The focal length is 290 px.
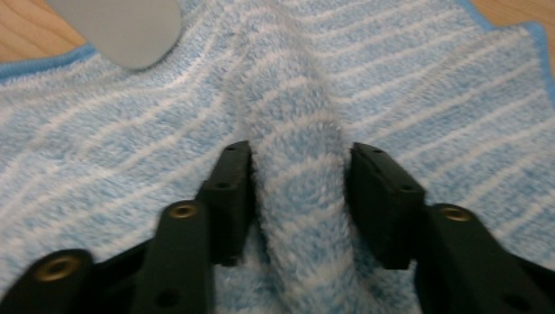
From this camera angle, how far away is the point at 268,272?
8.4cm

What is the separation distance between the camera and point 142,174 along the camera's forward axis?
3.88 inches

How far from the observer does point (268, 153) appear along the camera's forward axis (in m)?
0.089

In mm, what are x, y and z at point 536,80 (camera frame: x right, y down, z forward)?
(118, -35, 129)

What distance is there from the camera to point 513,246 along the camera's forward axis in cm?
9.6

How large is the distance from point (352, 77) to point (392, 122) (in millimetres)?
30

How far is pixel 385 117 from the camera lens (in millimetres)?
120

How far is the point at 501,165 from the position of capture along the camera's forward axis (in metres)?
0.108

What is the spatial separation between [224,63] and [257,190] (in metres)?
0.058

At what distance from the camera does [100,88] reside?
0.113 metres

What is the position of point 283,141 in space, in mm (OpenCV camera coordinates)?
(2, -5, 89)

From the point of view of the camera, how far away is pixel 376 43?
0.144 metres

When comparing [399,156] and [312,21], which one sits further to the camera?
[312,21]

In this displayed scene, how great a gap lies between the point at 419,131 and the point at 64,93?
141 mm

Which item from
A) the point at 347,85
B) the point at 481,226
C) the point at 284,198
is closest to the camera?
the point at 481,226

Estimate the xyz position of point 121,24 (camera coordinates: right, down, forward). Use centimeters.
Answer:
(-7.1, -6.0, 12.8)

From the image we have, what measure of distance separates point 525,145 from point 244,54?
0.118m

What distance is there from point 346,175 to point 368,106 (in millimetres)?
43

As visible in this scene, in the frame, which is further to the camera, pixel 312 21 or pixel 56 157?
pixel 312 21

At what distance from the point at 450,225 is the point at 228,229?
0.053m

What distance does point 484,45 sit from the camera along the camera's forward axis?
138 mm

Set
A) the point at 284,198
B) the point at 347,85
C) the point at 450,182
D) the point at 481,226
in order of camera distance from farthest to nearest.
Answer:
the point at 347,85
the point at 450,182
the point at 284,198
the point at 481,226

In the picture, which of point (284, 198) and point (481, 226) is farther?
point (284, 198)
